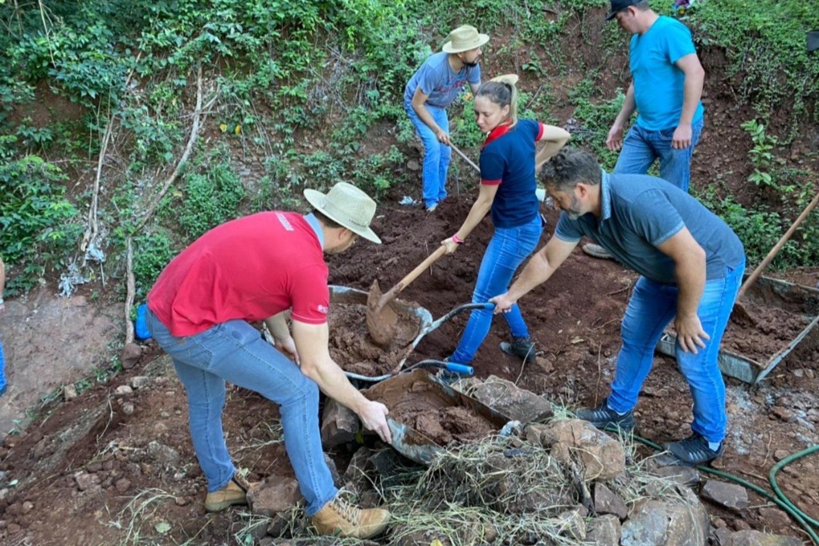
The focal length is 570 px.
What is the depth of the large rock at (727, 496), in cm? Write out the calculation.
Endpoints: (703, 486), (748, 503)
Actual size ≈ 25.2 cm
Size in the image = sqrt((748 - 703)^2 + (503 - 486)^2) = 48 px
Distance = focal length * actual size / size in the image = 570 * 25.2 / 48 = 299.2 cm
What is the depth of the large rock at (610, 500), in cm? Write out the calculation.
Endpoints: (600, 482), (600, 514)
Actual size ≈ 14.3 cm
Size in the image = 514 - 482 = 32 px
Distance = focal length * actual size / size in the image = 570 * 14.3 / 32 = 254.7 cm
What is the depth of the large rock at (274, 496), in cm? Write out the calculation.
Endpoints: (249, 506), (298, 484)
Actual size ≈ 27.1 cm
Size in the image = sqrt((298 - 249)^2 + (506 - 484)^2) = 54 px
Distance = focal length * actual size / size in the image = 570 * 27.1 / 54 = 286.1 cm
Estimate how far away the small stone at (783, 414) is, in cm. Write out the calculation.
Endpoints: (770, 408), (794, 418)
Actual size ≈ 16.5 cm
Size in the image = sqrt((794 - 770)^2 + (418 - 408)^2) = 26 px
Distance = focal length * actual size / size in the image = 570 * 16.5 / 26 = 361.7 cm
